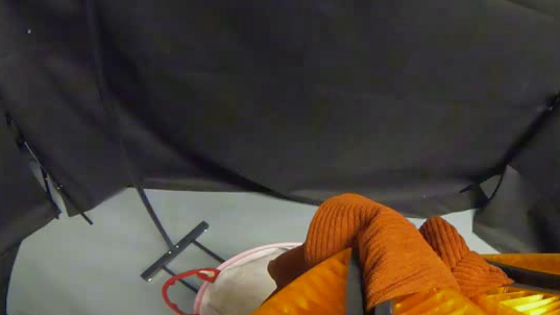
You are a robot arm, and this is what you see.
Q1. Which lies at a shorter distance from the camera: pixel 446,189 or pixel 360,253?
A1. pixel 360,253

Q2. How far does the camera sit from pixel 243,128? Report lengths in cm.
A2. approx. 97.5 cm

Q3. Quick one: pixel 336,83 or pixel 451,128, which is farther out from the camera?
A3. pixel 451,128

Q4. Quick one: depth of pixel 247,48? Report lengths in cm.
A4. approx. 73.4 cm

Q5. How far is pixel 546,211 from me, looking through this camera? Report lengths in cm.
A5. approx. 93.9 cm

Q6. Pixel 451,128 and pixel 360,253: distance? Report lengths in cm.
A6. approx. 95.5 cm

